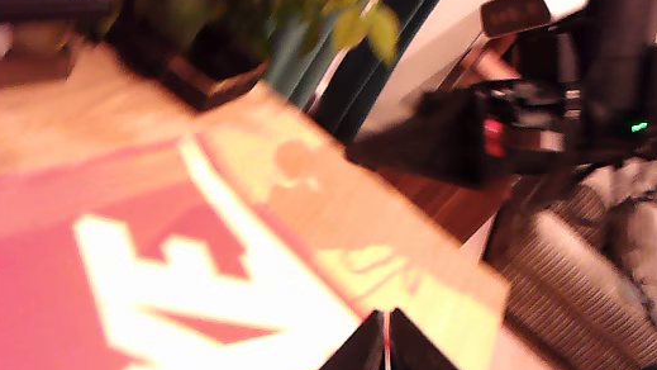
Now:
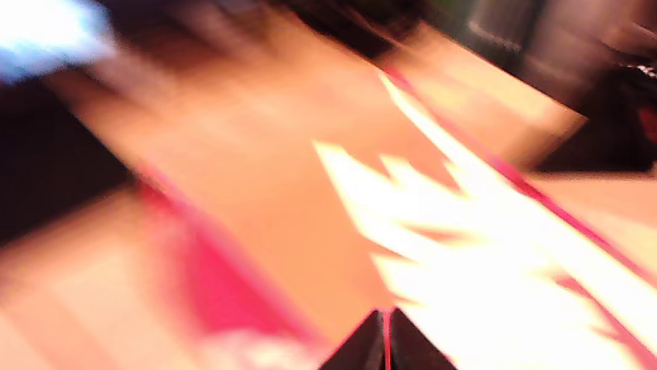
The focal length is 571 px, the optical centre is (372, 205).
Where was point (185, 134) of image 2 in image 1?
out of view
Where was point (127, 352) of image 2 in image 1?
out of view
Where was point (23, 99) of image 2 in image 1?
out of view
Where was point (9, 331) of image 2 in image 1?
out of view
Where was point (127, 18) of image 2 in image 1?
out of view
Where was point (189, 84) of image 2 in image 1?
out of view
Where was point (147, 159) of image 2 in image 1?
out of view
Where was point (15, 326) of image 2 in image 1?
out of view
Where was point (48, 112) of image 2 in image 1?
out of view
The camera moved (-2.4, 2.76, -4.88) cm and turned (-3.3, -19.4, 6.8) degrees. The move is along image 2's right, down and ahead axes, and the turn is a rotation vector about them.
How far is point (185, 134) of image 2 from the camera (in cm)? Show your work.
In image 1: out of view, so can't triangulate
Depth ≈ 50.6 cm
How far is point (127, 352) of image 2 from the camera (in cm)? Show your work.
In image 1: out of view, so can't triangulate
Depth ≈ 36.2 cm
